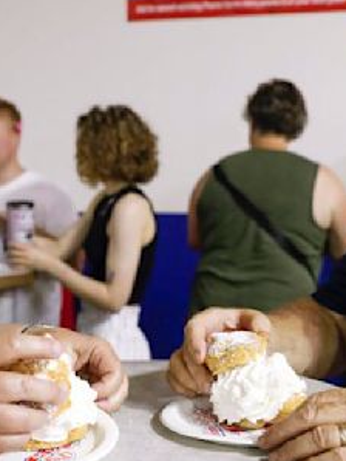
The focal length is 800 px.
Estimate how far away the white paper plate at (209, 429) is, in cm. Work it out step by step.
Endpoints: (160, 411), (331, 387)
Actual size ~ 28.3 cm
Apparent size = sqrt((331 - 160)**2 + (411 - 387)**2) = 173 px
Distance = focal length * actual size / apparent size = 800 * 28.3 / 173 = 130.9 cm
